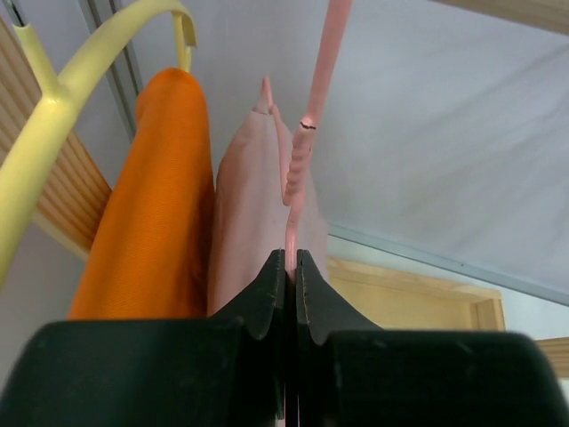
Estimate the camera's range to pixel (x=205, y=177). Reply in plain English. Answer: Somewhere near 27.0 cm.
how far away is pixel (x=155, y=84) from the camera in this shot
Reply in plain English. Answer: It's 26.9 cm away.
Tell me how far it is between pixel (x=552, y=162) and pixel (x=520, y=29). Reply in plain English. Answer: Approximately 19.7 cm.
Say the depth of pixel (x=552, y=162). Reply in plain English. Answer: Roughly 42.9 cm.
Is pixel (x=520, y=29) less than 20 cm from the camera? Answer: No
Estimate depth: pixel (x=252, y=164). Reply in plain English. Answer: Looks like 25.9 cm.
